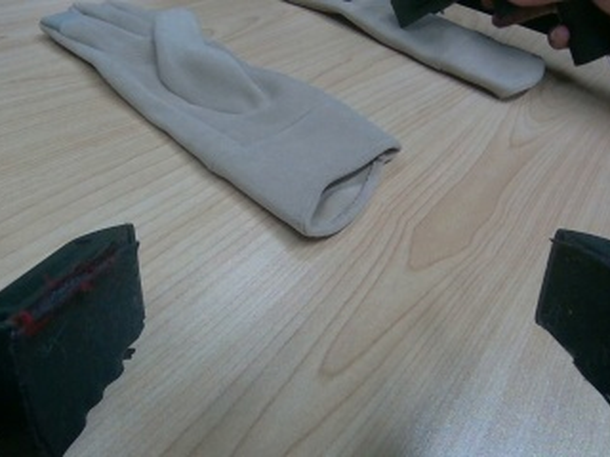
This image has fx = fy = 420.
how about the spot at pixel x=191, y=389, is it farther than 200 mm from the camera
Write 1 for yes and 0 for no. 0
How far away does the spot at pixel x=467, y=141 sit from the point where this was shot? Answer in a sentence. Seen from the camera, the spot at pixel x=467, y=141 lies at a depth of 240 mm.
Determine whether the spot at pixel x=239, y=162 is positioned farther from the camera than the spot at pixel x=290, y=277. Write 1 for yes and 0 for no. 1
delta depth the spot at pixel x=549, y=162 vs the spot at pixel x=288, y=248? Answer in a sentence. Subtracting the depth of the spot at pixel x=288, y=248 from that of the spot at pixel x=549, y=162 gives 73 mm.
What's the depth of the spot at pixel x=162, y=216 in this frame? Answer in a sentence. From the viewpoint of this photo, the spot at pixel x=162, y=216 is 166 mm away.
What's the spatial distance between the spot at pixel x=239, y=162 and the spot at pixel x=162, y=216? Answer in a sentence. Going straight from the spot at pixel x=239, y=162 to the spot at pixel x=162, y=216 covers 48 mm.
